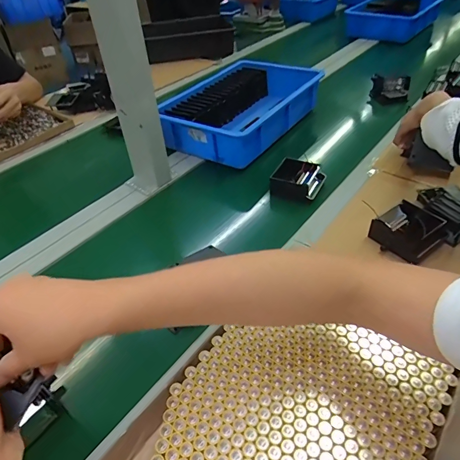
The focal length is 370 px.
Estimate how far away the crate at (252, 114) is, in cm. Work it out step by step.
Edge pixels: (175, 150), (320, 70)
Actual size ≈ 41.7 cm
Size in pixels = √((320 - 175)² + (150 - 70)²) = 166 px
Distance = focal length × actual size / size in pixels = 370 × 41.7 / 166 = 92.9 cm
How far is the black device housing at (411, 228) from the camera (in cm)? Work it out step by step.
Edge pixels: (373, 219), (435, 250)
Actual size ≈ 11.4 cm
Size in pixels = √((435 - 373)² + (250 - 219)²) = 69 px
Distance = focal length × actual size / size in pixels = 370 × 11.4 / 69 = 61.1 cm
